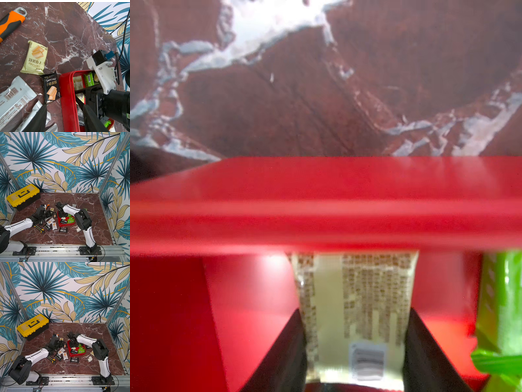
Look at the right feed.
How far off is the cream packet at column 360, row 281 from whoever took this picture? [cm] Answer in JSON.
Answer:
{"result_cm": 7.4}
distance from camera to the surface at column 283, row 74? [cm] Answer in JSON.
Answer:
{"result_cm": 7.9}
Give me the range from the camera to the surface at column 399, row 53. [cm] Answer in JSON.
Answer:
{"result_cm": 7.2}
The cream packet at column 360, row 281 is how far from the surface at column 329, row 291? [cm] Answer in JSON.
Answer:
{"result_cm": 1.1}
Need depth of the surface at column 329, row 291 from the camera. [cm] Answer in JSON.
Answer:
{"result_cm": 7.6}
